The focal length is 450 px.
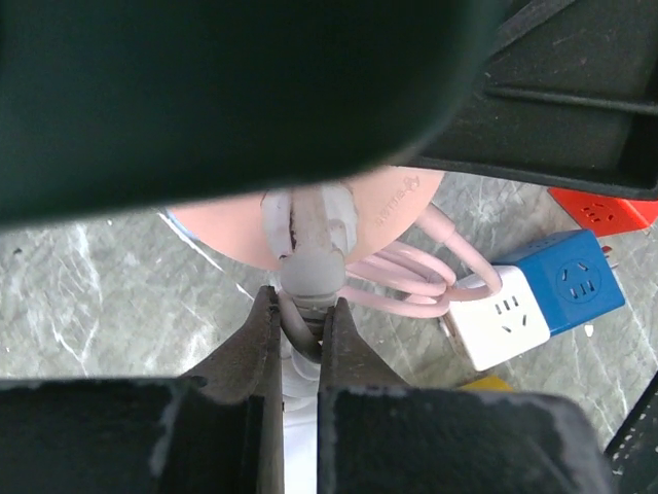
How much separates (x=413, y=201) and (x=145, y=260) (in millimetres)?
241

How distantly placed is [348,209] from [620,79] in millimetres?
82

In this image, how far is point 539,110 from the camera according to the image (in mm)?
124

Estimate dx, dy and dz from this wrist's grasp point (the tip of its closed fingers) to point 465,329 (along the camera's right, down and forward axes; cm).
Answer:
(9.7, 3.7, 14.9)

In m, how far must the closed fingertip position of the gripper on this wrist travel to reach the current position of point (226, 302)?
0.192

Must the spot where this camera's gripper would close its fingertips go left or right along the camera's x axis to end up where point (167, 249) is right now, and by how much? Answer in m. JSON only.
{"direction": "left", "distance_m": 0.113}

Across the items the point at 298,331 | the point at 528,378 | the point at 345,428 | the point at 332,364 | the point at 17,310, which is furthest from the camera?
the point at 528,378

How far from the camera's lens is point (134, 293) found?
12.47 inches

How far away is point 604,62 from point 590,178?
0.031 meters

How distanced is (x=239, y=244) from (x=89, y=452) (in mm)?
116

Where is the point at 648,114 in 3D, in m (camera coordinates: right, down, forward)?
(0.085, -0.035, 0.116)

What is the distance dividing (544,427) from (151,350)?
32.2 cm

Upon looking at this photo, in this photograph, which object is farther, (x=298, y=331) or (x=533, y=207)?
(x=533, y=207)

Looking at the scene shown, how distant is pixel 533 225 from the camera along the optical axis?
0.378 meters

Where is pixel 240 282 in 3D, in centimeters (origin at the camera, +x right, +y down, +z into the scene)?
(-6.6, 2.6, 33.1)

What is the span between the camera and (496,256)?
368 millimetres

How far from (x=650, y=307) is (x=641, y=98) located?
349mm

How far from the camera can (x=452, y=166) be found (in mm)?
131

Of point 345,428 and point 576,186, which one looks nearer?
point 345,428

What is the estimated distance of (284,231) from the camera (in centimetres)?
13.0

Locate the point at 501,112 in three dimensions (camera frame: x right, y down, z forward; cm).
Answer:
(4.9, -3.8, 12.5)

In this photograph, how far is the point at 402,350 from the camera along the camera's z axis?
1.134 ft

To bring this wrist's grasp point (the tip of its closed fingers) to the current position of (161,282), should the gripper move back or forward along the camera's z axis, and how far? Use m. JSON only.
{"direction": "forward", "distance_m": 0.172}

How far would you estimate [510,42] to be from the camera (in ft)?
0.379

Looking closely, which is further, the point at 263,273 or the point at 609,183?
the point at 263,273

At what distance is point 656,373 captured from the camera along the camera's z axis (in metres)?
0.382

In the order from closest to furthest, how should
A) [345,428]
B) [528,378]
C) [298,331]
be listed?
[345,428], [298,331], [528,378]
